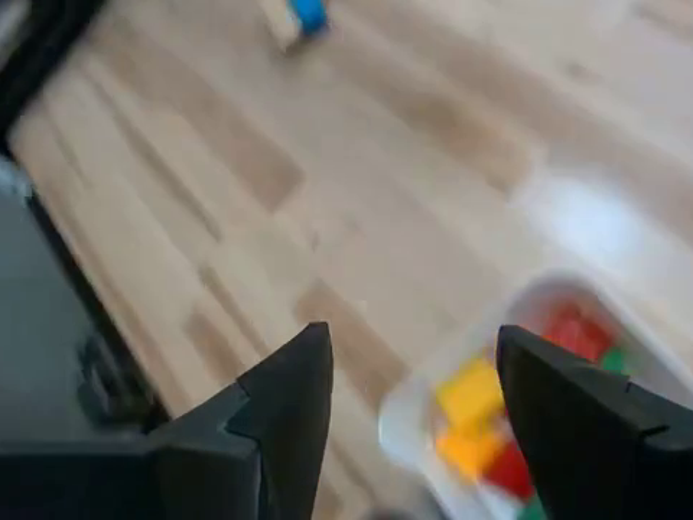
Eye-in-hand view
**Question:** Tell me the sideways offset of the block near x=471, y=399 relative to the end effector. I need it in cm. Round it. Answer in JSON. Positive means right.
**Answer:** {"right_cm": 4}

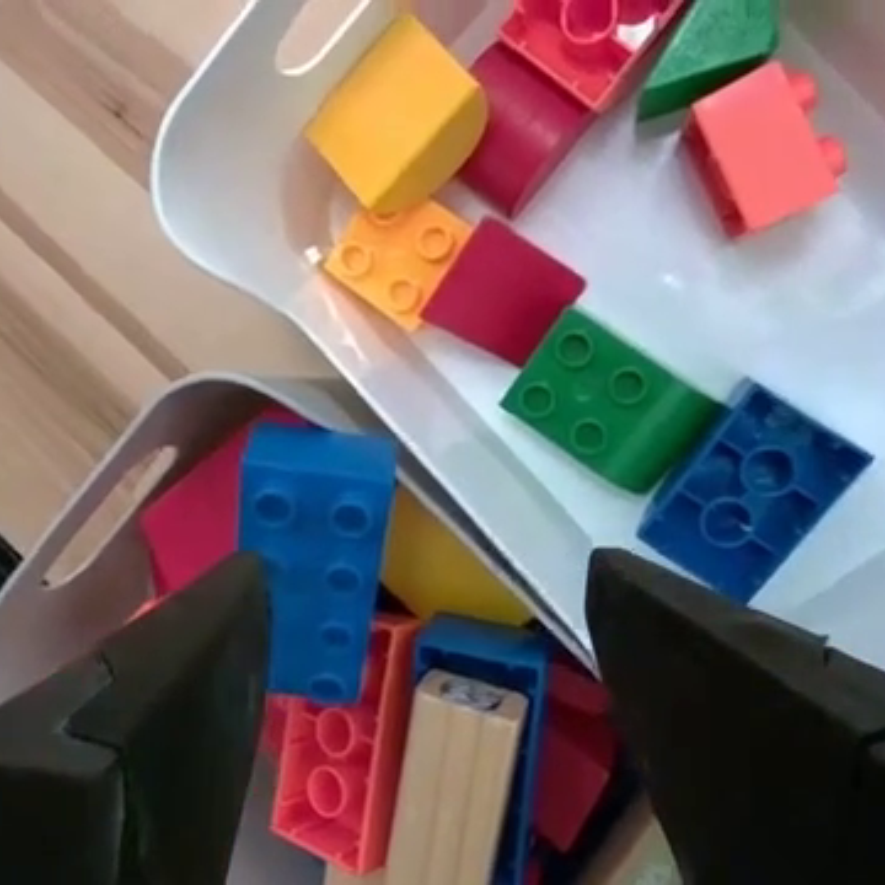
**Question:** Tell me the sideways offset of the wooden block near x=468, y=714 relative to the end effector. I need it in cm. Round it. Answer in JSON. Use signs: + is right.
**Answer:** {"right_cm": 1}

